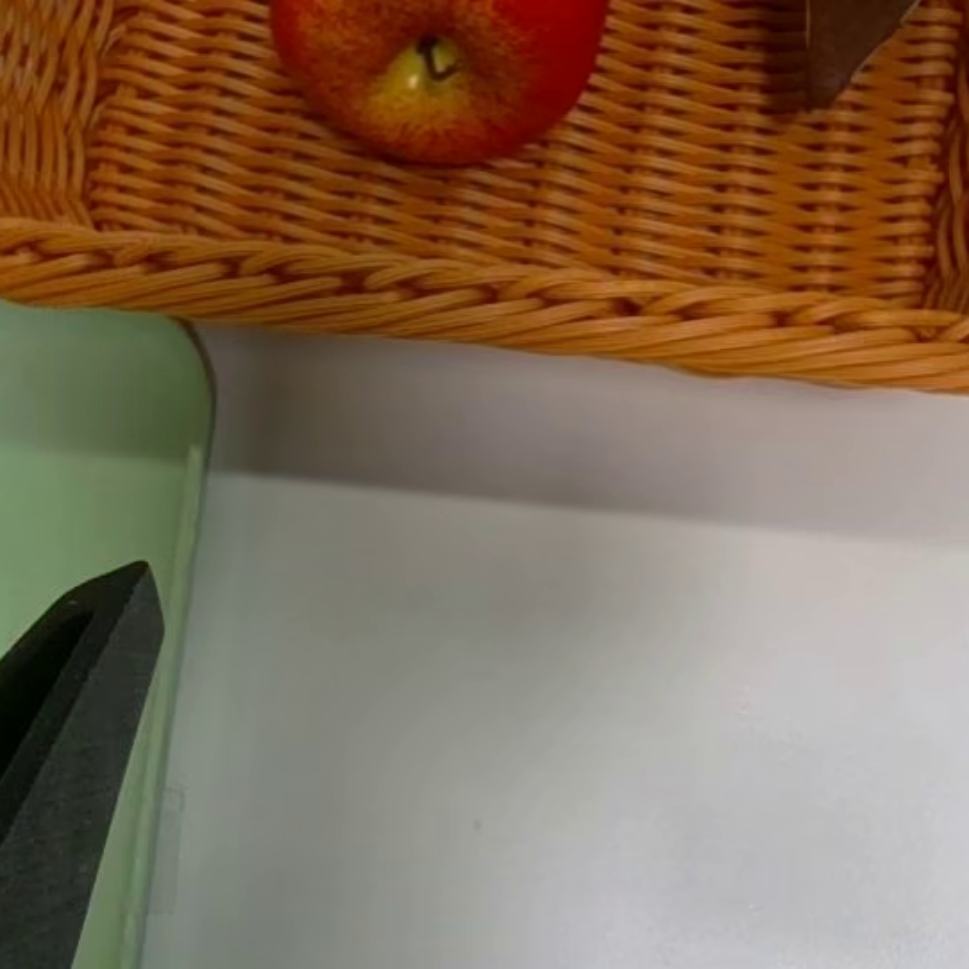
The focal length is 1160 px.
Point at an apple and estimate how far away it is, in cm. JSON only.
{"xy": [447, 77], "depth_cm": 26.0}
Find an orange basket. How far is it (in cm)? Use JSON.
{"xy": [964, 235], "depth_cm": 28.6}
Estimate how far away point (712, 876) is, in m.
0.286
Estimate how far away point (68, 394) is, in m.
0.310
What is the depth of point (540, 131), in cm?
27.8
